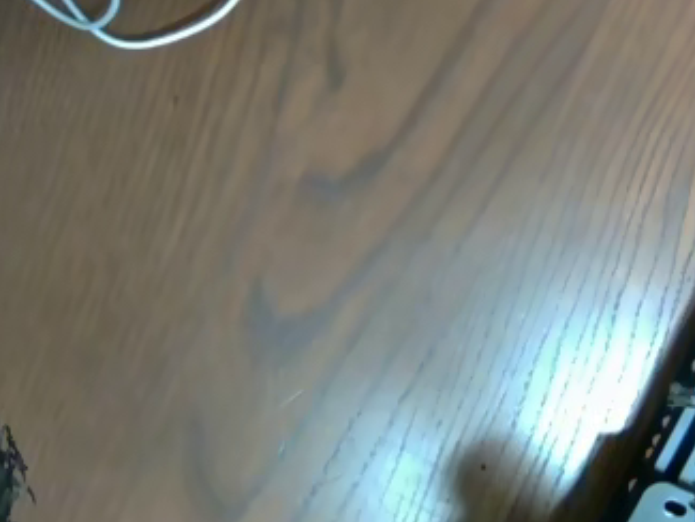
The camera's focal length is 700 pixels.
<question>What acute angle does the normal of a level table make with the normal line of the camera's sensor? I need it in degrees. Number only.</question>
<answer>8</answer>
